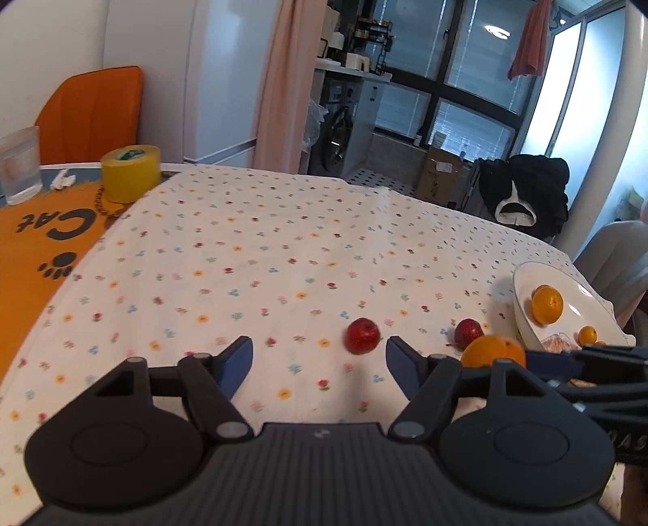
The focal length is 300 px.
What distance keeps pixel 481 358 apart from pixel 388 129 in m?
2.841

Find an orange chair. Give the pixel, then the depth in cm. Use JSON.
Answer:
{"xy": [91, 113], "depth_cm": 64.1}

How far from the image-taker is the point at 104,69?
0.624 m

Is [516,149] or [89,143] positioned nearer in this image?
[89,143]

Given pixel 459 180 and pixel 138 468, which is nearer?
pixel 138 468

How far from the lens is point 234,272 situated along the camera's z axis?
0.246 m

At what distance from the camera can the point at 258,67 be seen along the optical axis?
0.837 meters

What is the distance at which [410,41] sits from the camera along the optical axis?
2.051m

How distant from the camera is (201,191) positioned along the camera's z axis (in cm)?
33.9

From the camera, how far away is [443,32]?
1.869 meters

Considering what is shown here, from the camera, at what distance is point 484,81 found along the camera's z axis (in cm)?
195.7

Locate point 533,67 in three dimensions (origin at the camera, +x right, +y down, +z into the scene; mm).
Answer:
(1345, -1291, 1214)

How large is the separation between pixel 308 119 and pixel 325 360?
1.338 metres

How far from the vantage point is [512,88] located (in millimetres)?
1854

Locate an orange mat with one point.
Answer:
[36,242]

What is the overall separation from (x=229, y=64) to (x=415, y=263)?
2.679 feet

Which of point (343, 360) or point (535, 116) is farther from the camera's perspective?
point (535, 116)

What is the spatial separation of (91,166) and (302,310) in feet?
1.425

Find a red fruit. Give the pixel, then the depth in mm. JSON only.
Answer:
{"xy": [362, 341], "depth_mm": 201}

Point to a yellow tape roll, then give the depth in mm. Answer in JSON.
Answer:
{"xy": [129, 172], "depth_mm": 287}

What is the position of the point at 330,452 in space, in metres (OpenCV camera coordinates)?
(0.002, 0.035, 0.050)
